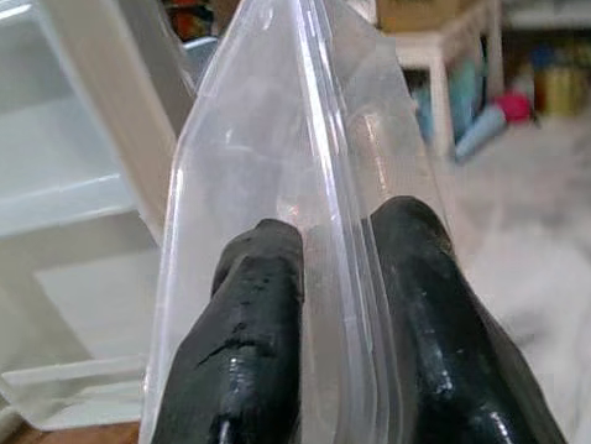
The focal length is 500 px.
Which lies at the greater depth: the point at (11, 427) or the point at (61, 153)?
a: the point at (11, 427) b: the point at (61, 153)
a
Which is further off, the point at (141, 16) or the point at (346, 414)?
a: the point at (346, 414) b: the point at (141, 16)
b
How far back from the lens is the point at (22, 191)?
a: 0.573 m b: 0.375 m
a
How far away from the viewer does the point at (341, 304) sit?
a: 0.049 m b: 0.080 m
b
